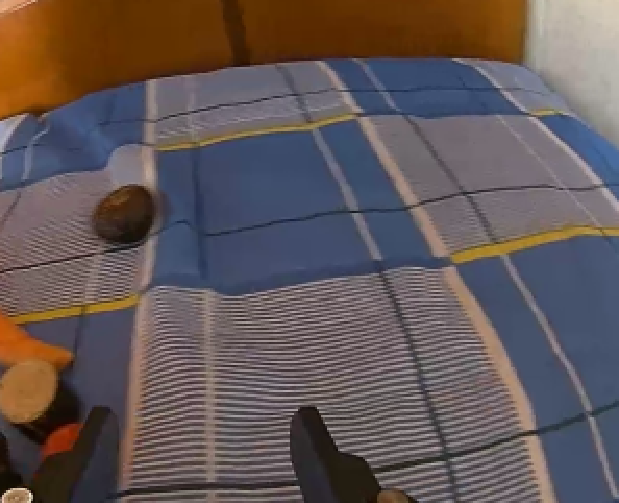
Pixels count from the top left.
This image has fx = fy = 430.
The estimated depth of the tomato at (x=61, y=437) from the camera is 14 centimeters.
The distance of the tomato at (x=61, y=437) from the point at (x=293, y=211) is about 18 centimeters.
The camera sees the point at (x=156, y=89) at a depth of 39 centimeters.
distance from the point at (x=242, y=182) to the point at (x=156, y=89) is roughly 18 centimeters
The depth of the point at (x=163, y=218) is 26 centimeters.
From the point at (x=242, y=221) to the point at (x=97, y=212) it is 9 centimeters.
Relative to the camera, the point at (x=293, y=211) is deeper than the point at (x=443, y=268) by 4 centimeters.
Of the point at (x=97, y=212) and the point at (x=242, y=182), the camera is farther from the point at (x=242, y=182).
